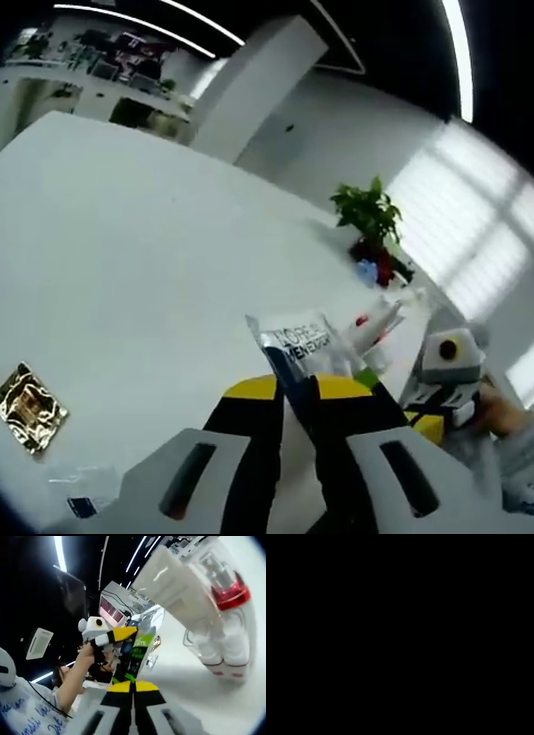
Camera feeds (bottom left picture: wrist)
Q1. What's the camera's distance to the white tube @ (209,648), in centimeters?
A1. 6.0 cm.

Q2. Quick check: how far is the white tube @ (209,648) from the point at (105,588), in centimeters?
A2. 489.1 cm.

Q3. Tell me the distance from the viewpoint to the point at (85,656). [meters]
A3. 0.251 m.

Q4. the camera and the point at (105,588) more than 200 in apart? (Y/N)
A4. N.

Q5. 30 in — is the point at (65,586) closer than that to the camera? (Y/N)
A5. Y.

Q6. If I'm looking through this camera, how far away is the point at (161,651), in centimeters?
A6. 32.6 cm.

